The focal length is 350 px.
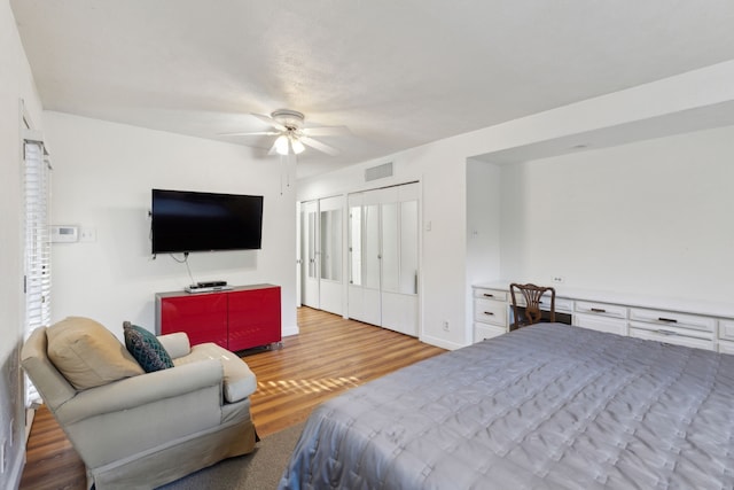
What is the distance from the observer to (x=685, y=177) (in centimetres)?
316

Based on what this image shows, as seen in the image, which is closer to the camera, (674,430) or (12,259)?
(674,430)

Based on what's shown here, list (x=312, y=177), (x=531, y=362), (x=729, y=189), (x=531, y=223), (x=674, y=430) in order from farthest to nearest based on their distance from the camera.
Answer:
(x=312, y=177) → (x=531, y=223) → (x=729, y=189) → (x=531, y=362) → (x=674, y=430)

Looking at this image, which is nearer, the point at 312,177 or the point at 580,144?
the point at 580,144

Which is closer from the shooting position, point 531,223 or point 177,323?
point 177,323

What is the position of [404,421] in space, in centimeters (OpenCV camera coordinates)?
(13, 62, 124)

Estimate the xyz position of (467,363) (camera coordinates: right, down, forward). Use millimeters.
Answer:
(509, 599, 1792)

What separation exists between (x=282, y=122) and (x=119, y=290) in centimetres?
237

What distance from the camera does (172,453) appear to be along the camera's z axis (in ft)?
6.34

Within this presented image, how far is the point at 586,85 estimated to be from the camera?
275cm

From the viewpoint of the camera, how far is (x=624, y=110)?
2832 millimetres

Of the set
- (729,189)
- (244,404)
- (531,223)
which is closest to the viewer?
(244,404)

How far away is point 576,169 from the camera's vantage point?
381 centimetres

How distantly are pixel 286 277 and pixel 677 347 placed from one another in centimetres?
393

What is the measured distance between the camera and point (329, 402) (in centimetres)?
142

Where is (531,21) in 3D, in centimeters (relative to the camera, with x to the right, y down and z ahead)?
(91, -124, 196)

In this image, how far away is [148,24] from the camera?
1.97m

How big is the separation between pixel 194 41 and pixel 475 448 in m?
2.52

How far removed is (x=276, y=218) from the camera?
15.2ft

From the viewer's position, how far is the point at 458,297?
4117 mm

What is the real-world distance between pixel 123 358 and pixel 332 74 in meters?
2.22

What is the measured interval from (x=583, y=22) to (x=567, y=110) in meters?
1.31

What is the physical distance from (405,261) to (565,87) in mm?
2750
